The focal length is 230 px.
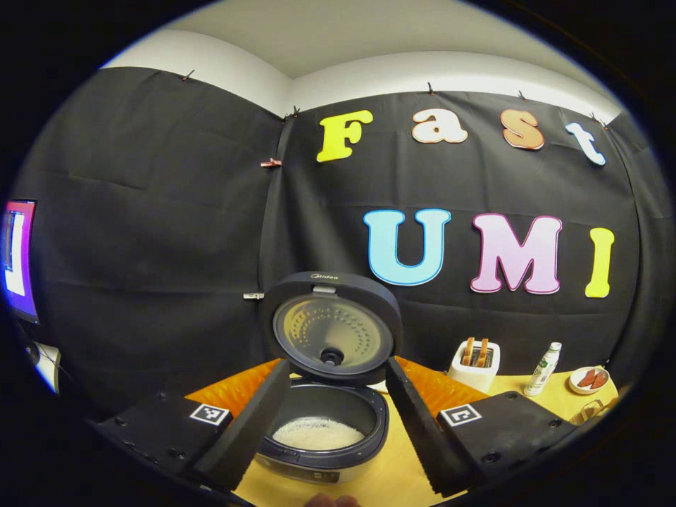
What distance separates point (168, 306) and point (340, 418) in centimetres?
73.1

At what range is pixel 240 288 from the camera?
95.2cm

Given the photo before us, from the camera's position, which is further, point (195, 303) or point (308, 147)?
point (308, 147)

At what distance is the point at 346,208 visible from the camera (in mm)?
930

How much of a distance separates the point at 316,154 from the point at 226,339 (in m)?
1.089

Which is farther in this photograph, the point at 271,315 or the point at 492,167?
the point at 492,167

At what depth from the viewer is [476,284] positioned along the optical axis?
67.1 cm

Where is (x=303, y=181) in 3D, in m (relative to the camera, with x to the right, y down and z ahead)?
(-0.166, -0.397, 1.031)

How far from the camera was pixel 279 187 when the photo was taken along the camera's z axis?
3.571ft

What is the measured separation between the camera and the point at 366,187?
0.893 meters

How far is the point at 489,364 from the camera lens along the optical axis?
399 millimetres

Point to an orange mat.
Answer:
[234, 391]

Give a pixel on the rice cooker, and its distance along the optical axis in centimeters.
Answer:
[325, 422], 33.8 centimeters

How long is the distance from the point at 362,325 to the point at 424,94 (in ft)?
3.830

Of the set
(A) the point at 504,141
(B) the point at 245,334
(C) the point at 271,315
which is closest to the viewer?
(C) the point at 271,315

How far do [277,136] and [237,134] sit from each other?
28.5 centimetres

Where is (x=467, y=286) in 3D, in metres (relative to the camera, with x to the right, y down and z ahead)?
(0.453, 0.132, 0.688)

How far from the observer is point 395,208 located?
2.730 feet

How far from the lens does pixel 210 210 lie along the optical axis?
82.0 cm
